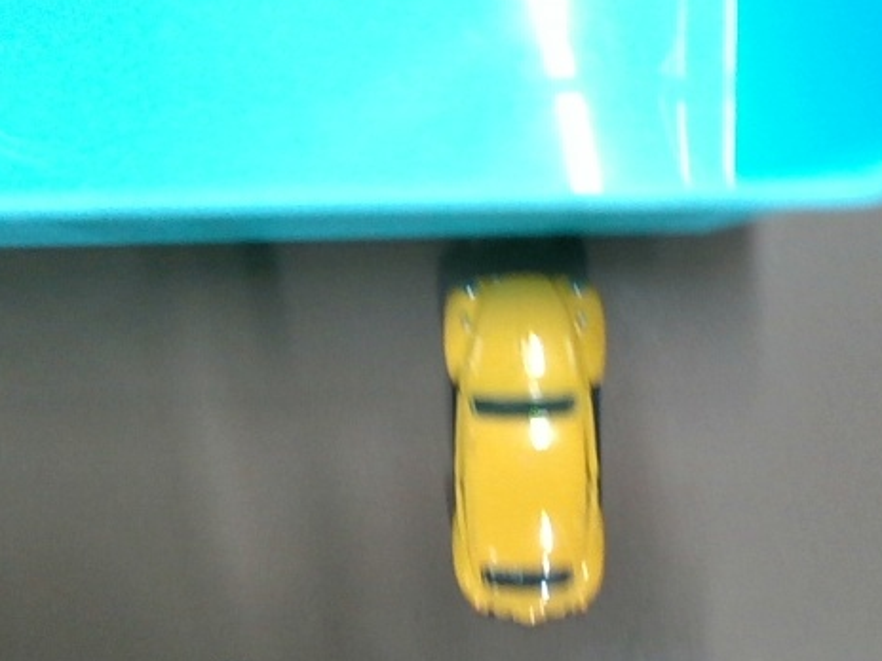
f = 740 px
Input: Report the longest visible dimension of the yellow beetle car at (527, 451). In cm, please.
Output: 10.6
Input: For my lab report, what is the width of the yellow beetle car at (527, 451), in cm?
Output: 4.3
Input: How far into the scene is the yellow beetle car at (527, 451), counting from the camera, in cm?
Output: 21.2
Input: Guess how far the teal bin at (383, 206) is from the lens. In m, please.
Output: 0.141
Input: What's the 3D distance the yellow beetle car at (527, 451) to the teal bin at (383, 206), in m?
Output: 0.091
